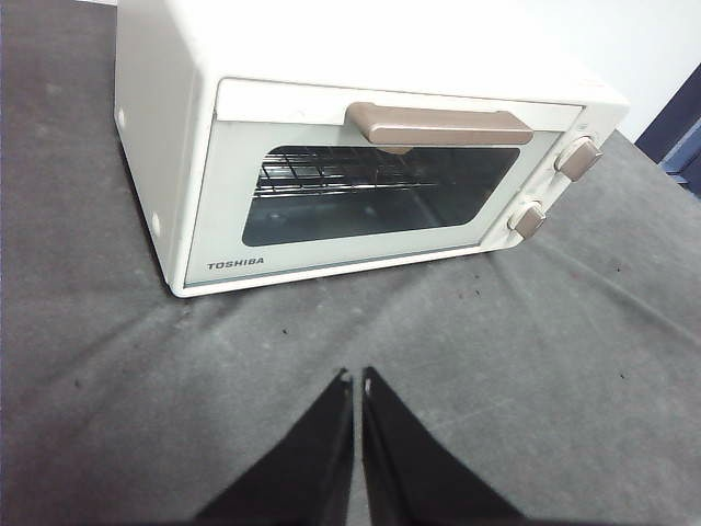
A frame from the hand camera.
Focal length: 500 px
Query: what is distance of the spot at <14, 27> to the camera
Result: Roughly 0.531 m
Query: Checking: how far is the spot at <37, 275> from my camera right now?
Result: Roughly 0.351 m
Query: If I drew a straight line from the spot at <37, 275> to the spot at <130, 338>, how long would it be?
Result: Roughly 0.081 m
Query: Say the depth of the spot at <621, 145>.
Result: Roughly 0.945 m
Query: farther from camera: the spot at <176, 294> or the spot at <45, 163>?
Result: The spot at <45, 163>
